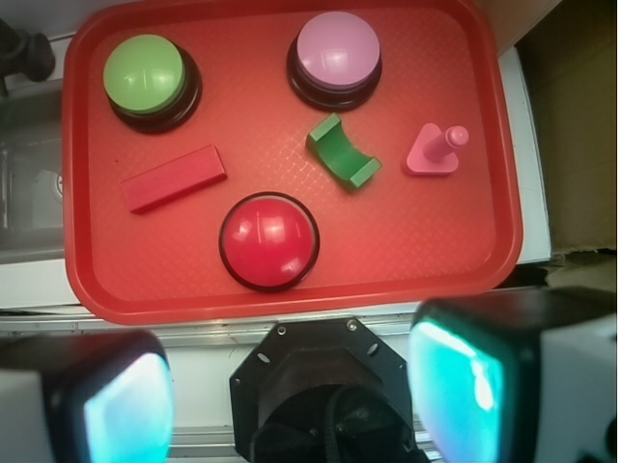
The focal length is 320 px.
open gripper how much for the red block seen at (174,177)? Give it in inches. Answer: 1.3
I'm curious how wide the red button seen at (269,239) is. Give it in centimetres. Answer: 8.0
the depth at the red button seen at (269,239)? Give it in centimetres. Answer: 25.0
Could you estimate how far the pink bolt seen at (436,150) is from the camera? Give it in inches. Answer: 10.7
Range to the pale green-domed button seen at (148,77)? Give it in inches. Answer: 10.2
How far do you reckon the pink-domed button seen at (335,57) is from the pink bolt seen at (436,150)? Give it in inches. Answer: 4.6
